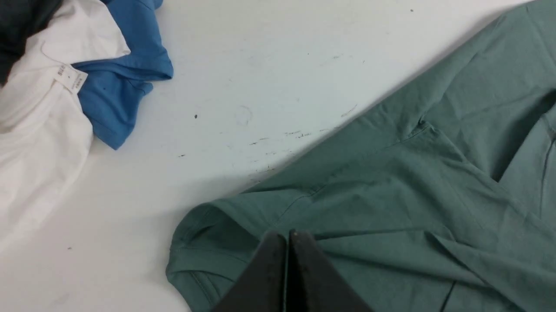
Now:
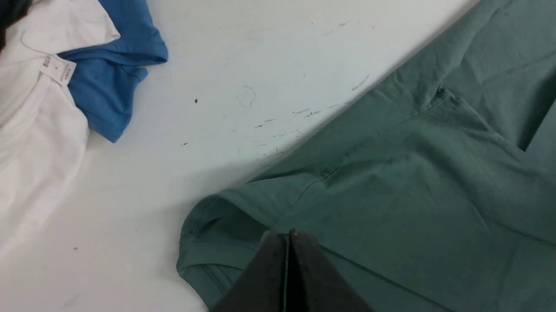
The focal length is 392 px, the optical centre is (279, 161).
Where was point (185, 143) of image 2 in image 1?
[182, 154]
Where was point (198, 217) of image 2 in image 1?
[189, 225]
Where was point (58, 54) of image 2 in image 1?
[72, 65]
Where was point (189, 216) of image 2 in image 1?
[181, 223]
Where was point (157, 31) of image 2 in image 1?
[165, 50]
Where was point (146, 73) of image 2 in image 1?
[151, 87]
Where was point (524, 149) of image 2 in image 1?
[497, 180]
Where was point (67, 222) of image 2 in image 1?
[64, 222]
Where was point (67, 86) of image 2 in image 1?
[77, 94]
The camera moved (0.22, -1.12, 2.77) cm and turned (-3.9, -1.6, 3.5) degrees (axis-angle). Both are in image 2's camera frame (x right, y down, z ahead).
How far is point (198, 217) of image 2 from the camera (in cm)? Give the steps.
In image 1: (189, 225)
Lens distortion: small
Corrected for the turn = (189, 225) rotated by (3.9, 1.6, -3.5) degrees = (204, 203)
Parallax in y = 203 - 217 = -14 px
Pixels from centre = 203 - 161 = 42 px
Depth = (focal length * move down - pixels from centre * move ahead) / parallax = (392 * (-1.12) - 42 * 2.77) / (-14) = (-439.04 - 116.34) / (-14) = -555.38 / (-14) = 39.7 cm
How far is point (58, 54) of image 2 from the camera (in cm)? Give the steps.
In image 1: (72, 65)
Lens distortion: small
Corrected for the turn = (72, 65) rotated by (3.9, 1.6, -3.5) degrees = (76, 50)
Parallax in x = 76 - 58 = 18 px
Pixels from centre = 76 - 279 = -203 px
Depth = (focal length * move right - pixels from centre * move ahead) / parallax = (392 * 0.22 - (-203) * 2.77) / 18 = (86.24 - (-562.31)) / 18 = 648.55 / 18 = 36.0 cm
